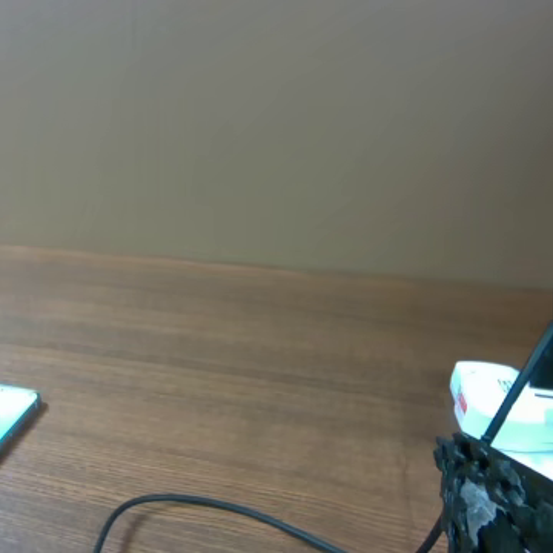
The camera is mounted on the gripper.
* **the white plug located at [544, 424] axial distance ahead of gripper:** 16.7 cm
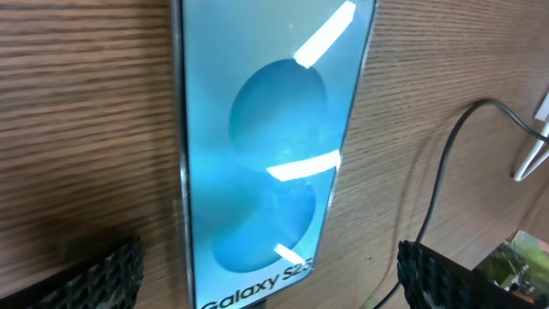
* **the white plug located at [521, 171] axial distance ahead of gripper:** 23.8 cm
